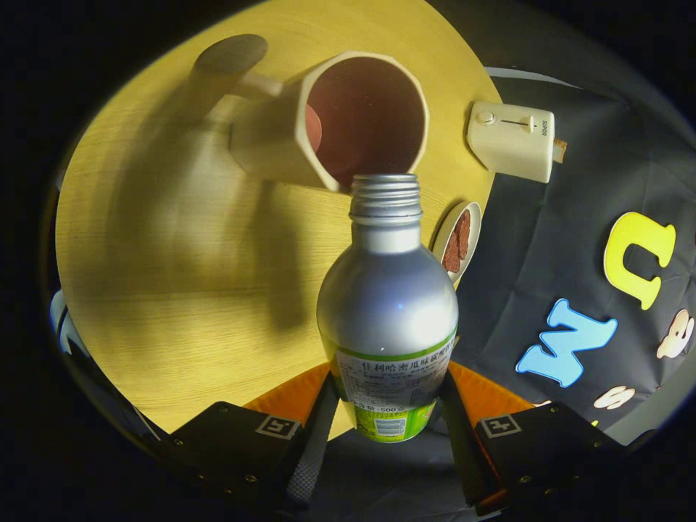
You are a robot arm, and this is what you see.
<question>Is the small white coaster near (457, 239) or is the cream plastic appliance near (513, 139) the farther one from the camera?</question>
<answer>The small white coaster.</answer>
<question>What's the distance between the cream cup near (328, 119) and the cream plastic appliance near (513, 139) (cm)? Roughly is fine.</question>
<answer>34 cm.</answer>
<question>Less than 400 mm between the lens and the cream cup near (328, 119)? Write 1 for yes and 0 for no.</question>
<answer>1</answer>
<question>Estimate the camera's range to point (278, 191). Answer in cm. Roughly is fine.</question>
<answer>21 cm.</answer>
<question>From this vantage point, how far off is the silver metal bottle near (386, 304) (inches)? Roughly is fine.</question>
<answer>3 in.</answer>
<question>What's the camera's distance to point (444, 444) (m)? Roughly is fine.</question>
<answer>0.60 m.</answer>
